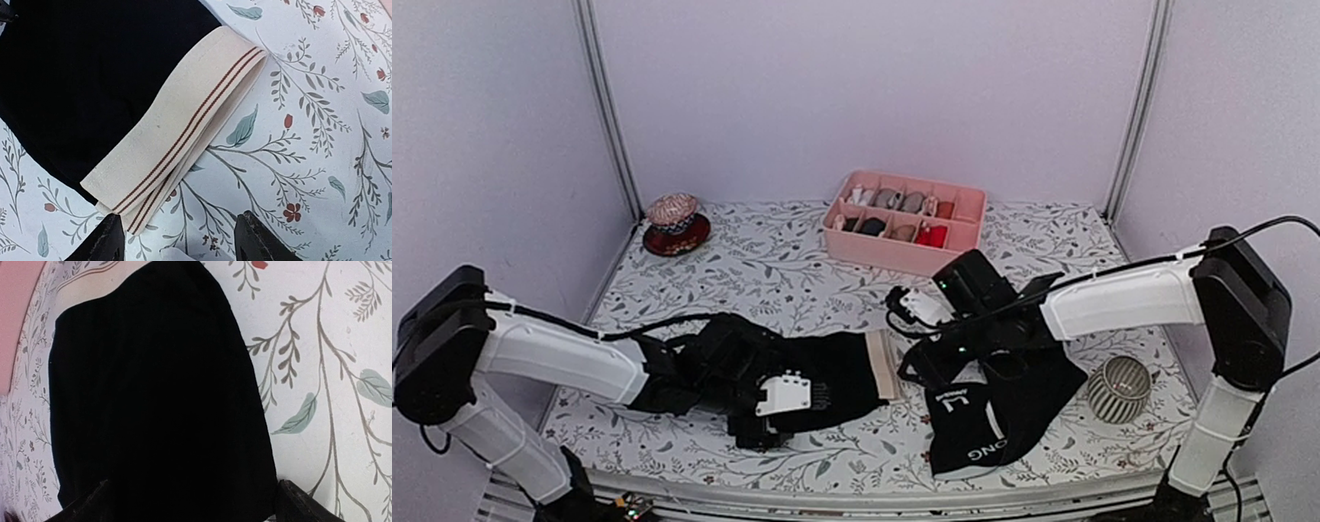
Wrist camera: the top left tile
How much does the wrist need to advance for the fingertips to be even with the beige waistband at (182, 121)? 6 centimetres
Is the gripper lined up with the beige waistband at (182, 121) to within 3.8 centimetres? yes
